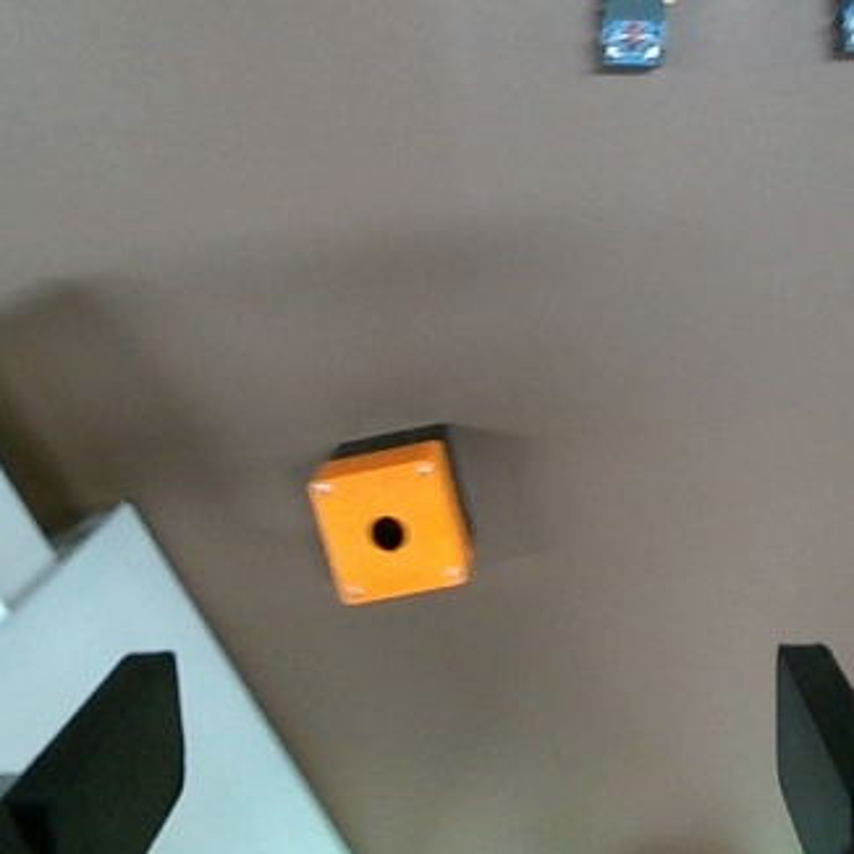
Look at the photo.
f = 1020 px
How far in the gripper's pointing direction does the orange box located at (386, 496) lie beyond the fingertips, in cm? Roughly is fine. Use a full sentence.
Along the gripper's pointing direction, the orange box located at (386, 496) lies ahead of the fingertips by 40cm.
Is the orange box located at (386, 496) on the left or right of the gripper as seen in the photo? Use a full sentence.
Measured against the claw, the orange box located at (386, 496) lies left.
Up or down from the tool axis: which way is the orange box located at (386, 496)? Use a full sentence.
To aim directly at the orange box located at (386, 496), the end effector must shift, in its own frame, down.
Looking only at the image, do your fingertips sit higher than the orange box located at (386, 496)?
No.
